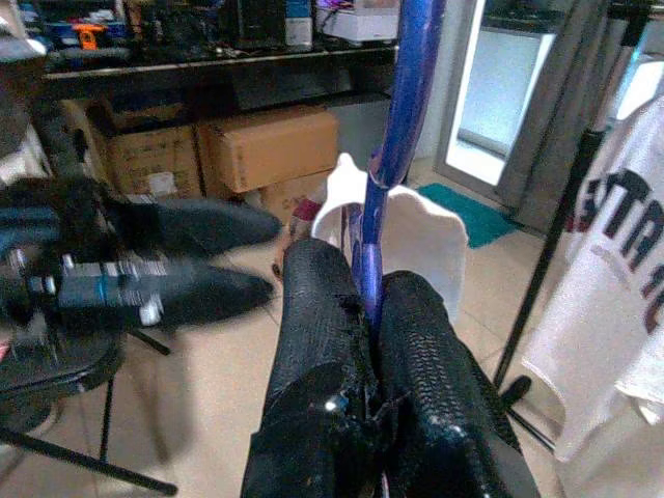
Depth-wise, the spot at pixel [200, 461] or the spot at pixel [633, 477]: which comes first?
Measured from the camera, the closer of the spot at pixel [200, 461] and the spot at pixel [633, 477] is the spot at pixel [633, 477].

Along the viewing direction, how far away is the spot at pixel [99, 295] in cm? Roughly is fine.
The spot at pixel [99, 295] sits 13 cm from the camera.

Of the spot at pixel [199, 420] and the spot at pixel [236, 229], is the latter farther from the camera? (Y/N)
N

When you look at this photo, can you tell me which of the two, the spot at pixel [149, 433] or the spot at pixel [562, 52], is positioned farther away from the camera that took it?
Of the spot at pixel [149, 433] and the spot at pixel [562, 52], the more distant from the viewpoint is the spot at pixel [562, 52].

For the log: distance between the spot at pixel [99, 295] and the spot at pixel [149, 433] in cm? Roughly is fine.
The Euclidean distance from the spot at pixel [99, 295] to the spot at pixel [149, 433] measures 98 cm.

